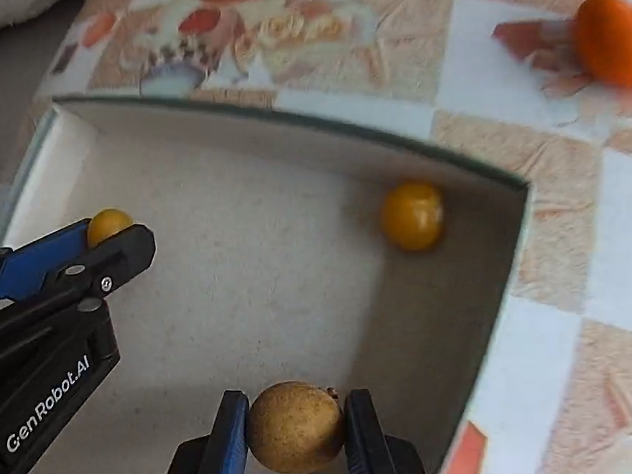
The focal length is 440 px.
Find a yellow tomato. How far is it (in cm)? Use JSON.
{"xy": [414, 207], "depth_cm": 12.7}
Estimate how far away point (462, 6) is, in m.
0.15
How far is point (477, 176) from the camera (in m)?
0.11
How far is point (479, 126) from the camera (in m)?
0.14
